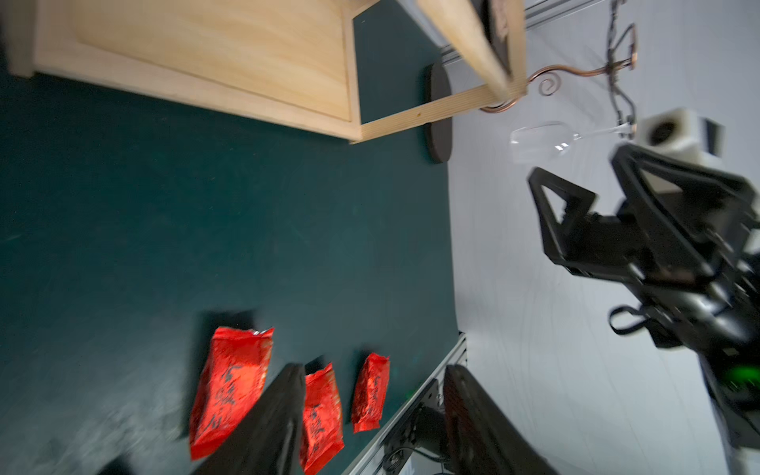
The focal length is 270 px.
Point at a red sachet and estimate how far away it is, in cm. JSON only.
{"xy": [370, 390], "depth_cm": 37.2}
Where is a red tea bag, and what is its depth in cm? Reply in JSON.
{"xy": [320, 446], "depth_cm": 30.0}
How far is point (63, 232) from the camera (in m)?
0.169
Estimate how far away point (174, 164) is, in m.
0.217
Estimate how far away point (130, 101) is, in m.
0.196
